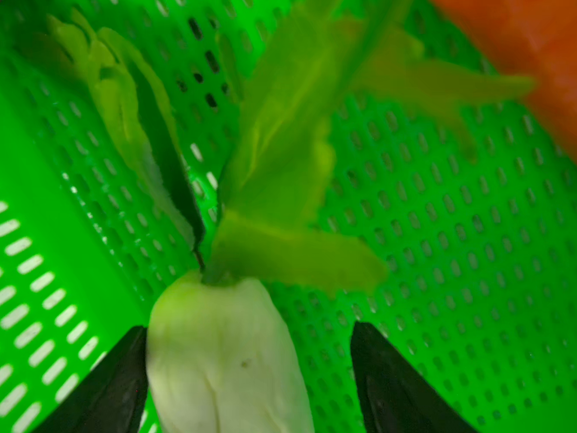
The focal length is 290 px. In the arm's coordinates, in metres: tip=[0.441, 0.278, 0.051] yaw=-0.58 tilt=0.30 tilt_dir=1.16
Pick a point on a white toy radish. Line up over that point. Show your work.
White toy radish: pixel (225, 363)
Spot straight below the gripper: (244, 339)
Error right in the picture: about -0.005 m
Error up in the picture: about 0.004 m
Picture right, in the arm's axes = (cos(yaw), sin(yaw)) = (cos(-0.58), sin(-0.58)) = (0.836, -0.548)
Picture up, in the arm's axes = (-sin(yaw), cos(yaw)) = (0.548, 0.836)
Move = error right * picture right + error up * picture up = -0.005 * (0.836, -0.548) + 0.004 * (0.548, 0.836) = (-0.002, 0.006) m
Goal = tip + move = (0.441, 0.278) + (-0.002, 0.006) = (0.439, 0.284) m
Distance to move = sqrt((-0.002)^2 + 0.006^2) = 0.006 m
Already lined up (within 0.02 m)? 0.006 < 0.02, so yes
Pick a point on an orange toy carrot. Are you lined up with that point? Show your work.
Orange toy carrot: pixel (555, 35)
Spot straight below the gripper: (244, 339)
Error right in the picture: about 0.087 m
Error up in the picture: about 0.087 m
Picture right, in the arm's axes = (cos(yaw), sin(yaw)) = (cos(-0.58), sin(-0.58)) = (0.836, -0.548)
Picture up, in the arm's axes = (-sin(yaw), cos(yaw)) = (0.548, 0.836)
Move = error right * picture right + error up * picture up = 0.087 * (0.836, -0.548) + 0.087 * (0.548, 0.836) = (0.120, 0.025) m
Goal = tip + move = (0.441, 0.278) + (0.120, 0.025) = (0.561, 0.303) m
Distance to move = sqrt(0.120^2 + 0.025^2) = 0.123 m
Lined up (within 0.02 m)? 0.123 >= 0.02, so no
